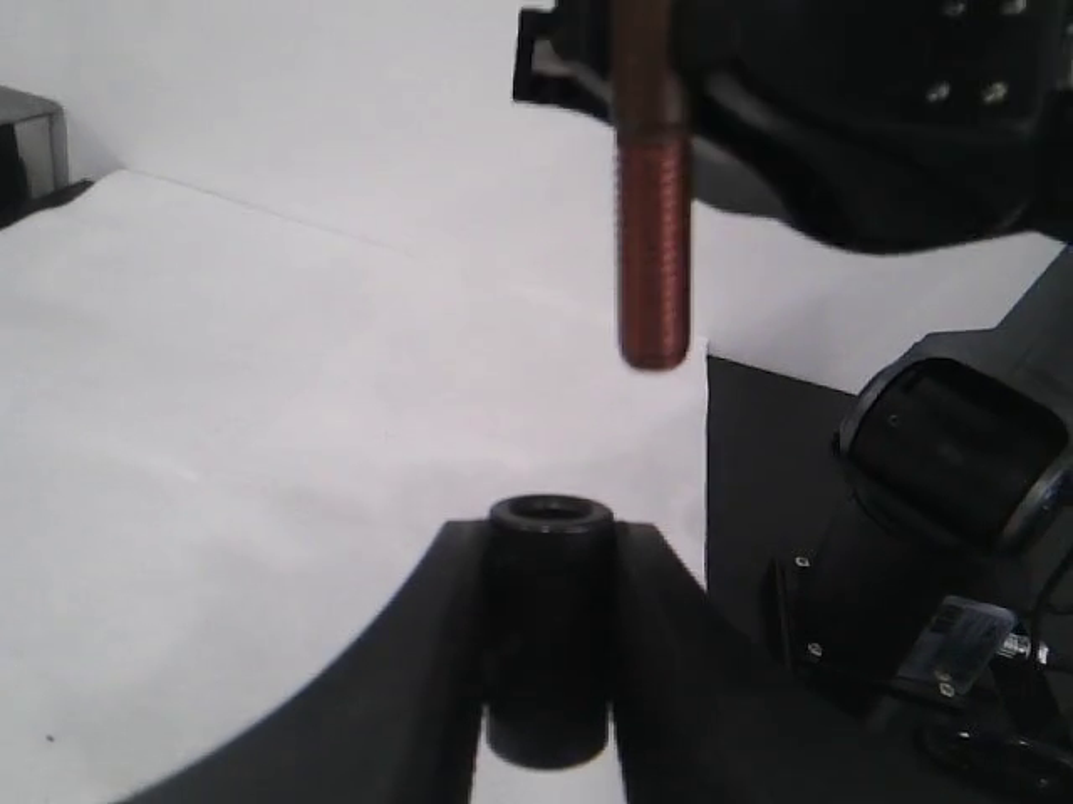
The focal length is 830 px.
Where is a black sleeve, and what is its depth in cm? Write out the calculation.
Position in the image: (549, 672)
Endpoints: (541, 769), (551, 495)
Apparent size = √((551 − 541)² + (769 − 495)²) = 274 px
True size ≈ 3.6 cm
Distance = focal length × true size / apparent size = 830 × 3.6 / 274 = 10.9 cm
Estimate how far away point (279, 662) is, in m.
0.383
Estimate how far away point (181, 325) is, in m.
0.574
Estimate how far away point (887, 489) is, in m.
0.378
